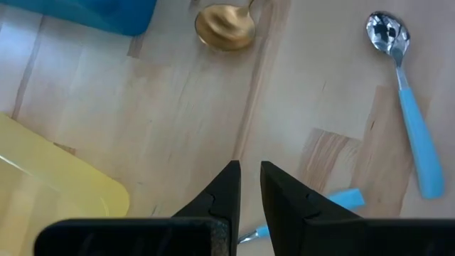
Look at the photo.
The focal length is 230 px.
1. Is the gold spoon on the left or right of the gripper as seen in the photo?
Left
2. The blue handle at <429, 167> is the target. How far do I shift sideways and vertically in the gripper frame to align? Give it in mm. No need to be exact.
144 millimeters to the right, 32 millimeters down
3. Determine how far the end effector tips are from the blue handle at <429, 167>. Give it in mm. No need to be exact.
159 millimeters
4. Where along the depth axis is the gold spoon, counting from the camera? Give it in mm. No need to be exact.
174 millimeters
